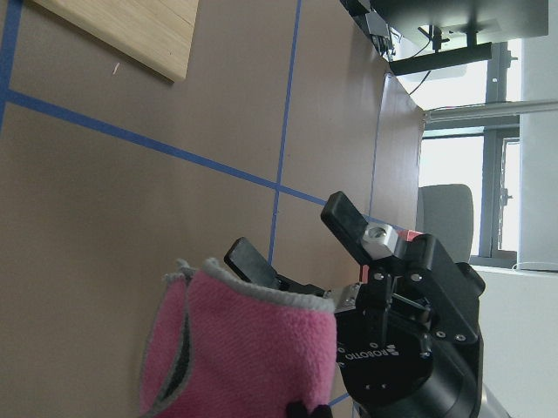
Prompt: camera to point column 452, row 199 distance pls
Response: Estimated at 203.9cm.

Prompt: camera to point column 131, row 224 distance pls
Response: Estimated at 41.2cm.

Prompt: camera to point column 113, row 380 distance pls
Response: Estimated at 40.1cm.

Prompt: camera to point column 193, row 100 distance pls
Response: Estimated at 47.8cm.

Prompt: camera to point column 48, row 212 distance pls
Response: Estimated at 34.3cm.

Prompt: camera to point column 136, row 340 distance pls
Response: Estimated at 42.2cm.

